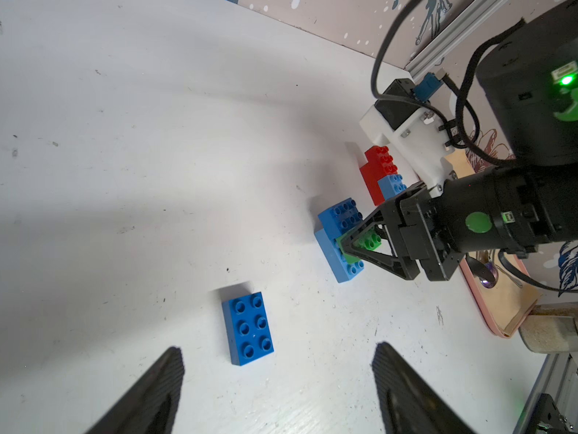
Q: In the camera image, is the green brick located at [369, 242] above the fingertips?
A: yes
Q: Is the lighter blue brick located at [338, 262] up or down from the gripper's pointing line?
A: down
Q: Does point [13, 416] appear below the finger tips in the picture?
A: yes
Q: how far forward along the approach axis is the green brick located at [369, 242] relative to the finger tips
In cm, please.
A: 16.3
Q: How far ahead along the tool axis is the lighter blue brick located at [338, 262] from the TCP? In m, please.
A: 0.168
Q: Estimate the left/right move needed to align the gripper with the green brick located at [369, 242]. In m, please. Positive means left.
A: -0.101
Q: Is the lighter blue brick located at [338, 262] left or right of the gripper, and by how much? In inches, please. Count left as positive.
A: -2.9
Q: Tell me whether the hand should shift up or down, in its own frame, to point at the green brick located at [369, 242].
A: down
